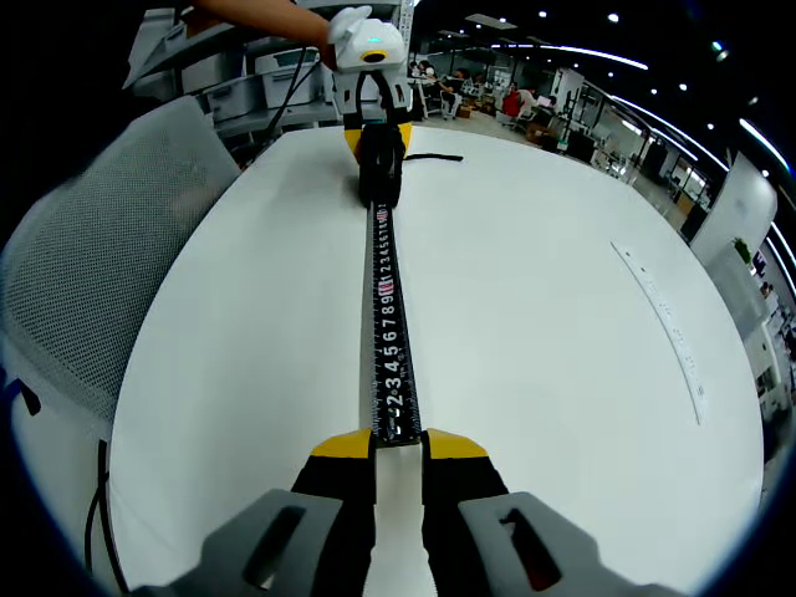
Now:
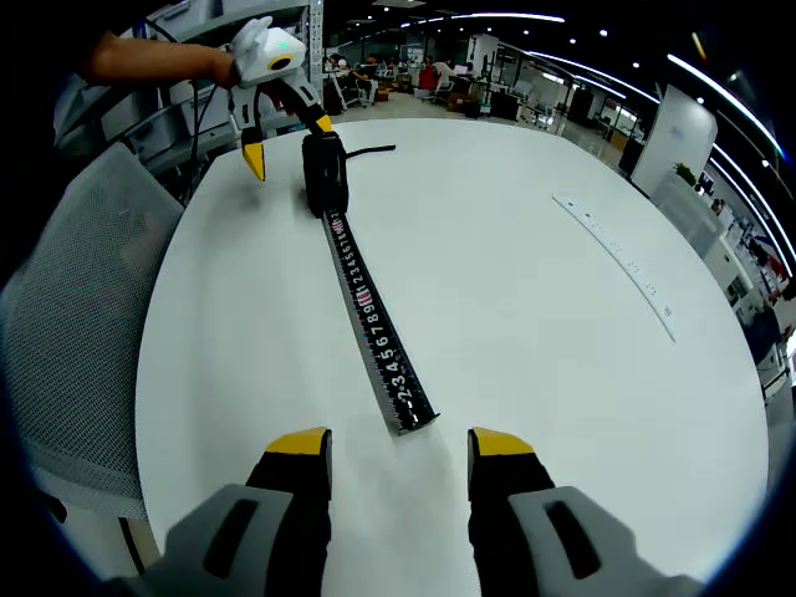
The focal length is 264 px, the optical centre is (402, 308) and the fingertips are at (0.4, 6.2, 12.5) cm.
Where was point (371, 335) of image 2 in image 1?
[380, 326]
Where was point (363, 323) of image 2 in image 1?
[376, 313]
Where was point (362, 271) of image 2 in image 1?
[392, 262]
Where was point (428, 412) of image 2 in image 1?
[414, 427]
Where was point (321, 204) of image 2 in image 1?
[370, 193]
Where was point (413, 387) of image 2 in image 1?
[407, 394]
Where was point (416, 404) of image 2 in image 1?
[403, 414]
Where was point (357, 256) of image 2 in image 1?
[391, 247]
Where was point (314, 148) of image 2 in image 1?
[372, 137]
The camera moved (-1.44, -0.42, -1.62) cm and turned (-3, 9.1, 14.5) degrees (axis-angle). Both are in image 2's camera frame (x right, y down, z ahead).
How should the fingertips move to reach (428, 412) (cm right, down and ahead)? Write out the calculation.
Same point in image 1: (414, 427)
Lens distortion: small
With the camera's turn undone = (414, 427) rotated by (3, -9.1, -14.5) degrees = (400, 409)
Shift in x = 400 - 428 = -28 px
Pixels from centre = 400 - 402 = -2 px
Depth = (focal length * move right - pixels from centre * move ahead) / shift = (264 * (-1.44) - (-2) * (-1.62)) / (-28) = (-380.16 - 3.24) / (-28) = -383.4 / (-28) = 13.7 cm
Right of the camera ~ 1.4 cm
Down from the camera ~ 5.7 cm
Offset = (right, down, depth) - fingertips = (1.4, 5.7, 13.7) - (0.4, 6.2, 12.5) = (1.0, -0.5, 1.2) cm
Is that point where the fingertips would close? maybe
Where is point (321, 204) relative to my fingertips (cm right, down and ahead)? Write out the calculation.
Same point in image 1: (370, 193)
Lens distortion: too large to triangulate
Depth by eye ~ 25.5 cm
Right of the camera ~ -8.6 cm
Down from the camera ~ -11.0 cm
Offset = (right, down, depth) - fingertips = (-8.6, -11.0, 25.5) - (0.4, 6.2, 12.5) = (-9.0, -17.2, 13.0) cm
Is that point where the fingertips would close? no
